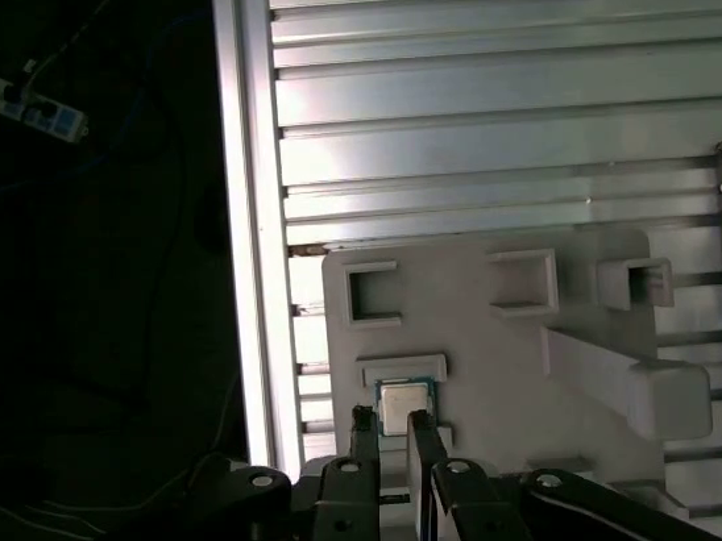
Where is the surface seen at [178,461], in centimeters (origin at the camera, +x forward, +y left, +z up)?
(121.6, 42.4, -44.4)

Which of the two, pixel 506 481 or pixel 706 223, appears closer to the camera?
pixel 506 481

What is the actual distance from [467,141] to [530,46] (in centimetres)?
7.7

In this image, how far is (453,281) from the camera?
0.344 metres

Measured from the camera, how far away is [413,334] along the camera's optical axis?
0.345 m

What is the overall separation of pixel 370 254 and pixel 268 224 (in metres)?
0.073

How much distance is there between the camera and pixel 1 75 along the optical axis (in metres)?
1.202

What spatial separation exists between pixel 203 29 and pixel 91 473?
106.5 centimetres

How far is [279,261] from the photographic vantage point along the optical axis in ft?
1.156

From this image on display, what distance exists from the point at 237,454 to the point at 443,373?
3.306 feet

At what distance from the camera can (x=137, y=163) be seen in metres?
1.200

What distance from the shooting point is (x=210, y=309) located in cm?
120.7

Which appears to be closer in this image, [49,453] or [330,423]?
[330,423]

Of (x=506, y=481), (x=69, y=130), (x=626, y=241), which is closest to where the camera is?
(x=506, y=481)

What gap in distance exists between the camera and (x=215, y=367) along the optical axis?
1209mm

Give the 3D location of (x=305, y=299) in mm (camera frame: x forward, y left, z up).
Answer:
(353, 38, -20)

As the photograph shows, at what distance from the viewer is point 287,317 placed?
353 millimetres
